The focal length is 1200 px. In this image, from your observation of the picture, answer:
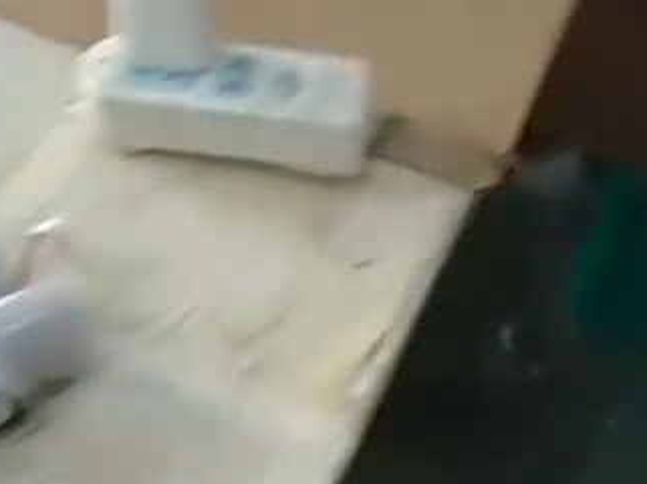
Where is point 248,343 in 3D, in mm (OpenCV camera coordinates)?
(-29, 40, 473)

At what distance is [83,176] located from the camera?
513 millimetres

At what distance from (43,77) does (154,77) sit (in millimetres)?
64

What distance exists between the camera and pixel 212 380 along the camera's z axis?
0.46m

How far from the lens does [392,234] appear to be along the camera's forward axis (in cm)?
51.1

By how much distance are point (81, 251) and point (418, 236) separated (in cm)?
14.2

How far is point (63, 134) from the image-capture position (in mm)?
529

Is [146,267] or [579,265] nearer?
[146,267]

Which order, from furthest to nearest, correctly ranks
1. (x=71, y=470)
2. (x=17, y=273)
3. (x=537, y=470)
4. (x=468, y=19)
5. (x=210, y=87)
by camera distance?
(x=537, y=470) > (x=468, y=19) > (x=210, y=87) > (x=17, y=273) > (x=71, y=470)

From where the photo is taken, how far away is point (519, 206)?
1441 millimetres

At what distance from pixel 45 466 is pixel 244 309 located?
104 millimetres

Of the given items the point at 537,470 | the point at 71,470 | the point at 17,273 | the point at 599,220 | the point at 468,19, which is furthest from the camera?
the point at 599,220

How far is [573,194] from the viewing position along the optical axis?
1433 mm

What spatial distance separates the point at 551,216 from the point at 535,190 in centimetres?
3.6

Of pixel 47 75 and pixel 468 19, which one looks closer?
pixel 47 75

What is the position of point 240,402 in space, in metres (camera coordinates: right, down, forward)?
(-0.031, 0.061, 0.457)

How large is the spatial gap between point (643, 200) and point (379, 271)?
0.98m

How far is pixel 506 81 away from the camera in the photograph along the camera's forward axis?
25.02 inches

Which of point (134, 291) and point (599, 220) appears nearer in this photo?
point (134, 291)

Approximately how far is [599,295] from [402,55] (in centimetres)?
84.7

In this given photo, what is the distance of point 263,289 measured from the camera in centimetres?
48.9

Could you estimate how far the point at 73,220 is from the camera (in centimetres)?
49.8

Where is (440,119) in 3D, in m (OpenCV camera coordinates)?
(0.061, -0.064, 0.626)
